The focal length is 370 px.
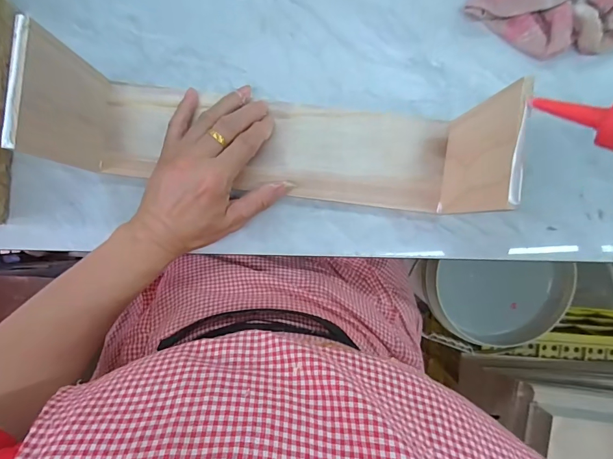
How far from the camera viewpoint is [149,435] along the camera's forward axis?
15.0 cm

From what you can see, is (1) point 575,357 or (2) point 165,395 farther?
(1) point 575,357

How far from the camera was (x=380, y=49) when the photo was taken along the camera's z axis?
36.8 cm

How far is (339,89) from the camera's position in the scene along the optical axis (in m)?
0.364

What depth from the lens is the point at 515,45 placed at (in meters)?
0.368

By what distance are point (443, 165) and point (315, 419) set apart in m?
0.270

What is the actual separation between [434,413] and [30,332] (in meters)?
0.274

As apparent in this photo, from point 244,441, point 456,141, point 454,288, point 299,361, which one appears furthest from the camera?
point 454,288

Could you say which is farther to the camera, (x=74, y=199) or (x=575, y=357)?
(x=575, y=357)

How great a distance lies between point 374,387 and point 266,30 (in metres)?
0.331

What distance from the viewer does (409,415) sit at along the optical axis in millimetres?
184

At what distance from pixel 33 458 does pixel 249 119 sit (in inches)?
10.65

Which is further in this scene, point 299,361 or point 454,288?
point 454,288

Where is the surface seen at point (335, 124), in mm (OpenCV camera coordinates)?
(27, -100, 359)

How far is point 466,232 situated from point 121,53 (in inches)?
14.81

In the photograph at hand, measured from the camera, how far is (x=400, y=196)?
1.192ft

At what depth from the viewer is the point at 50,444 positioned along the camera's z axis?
0.485 ft

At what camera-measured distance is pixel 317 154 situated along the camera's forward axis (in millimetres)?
360

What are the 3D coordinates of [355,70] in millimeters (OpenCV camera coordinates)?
(47, -154, 367)

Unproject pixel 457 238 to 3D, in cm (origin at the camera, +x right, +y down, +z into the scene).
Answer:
(14.7, 0.9, 37.2)

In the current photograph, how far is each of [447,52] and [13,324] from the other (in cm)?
43.4

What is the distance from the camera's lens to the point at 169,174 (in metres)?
0.304

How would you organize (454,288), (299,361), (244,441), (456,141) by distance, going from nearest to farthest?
(244,441), (299,361), (456,141), (454,288)
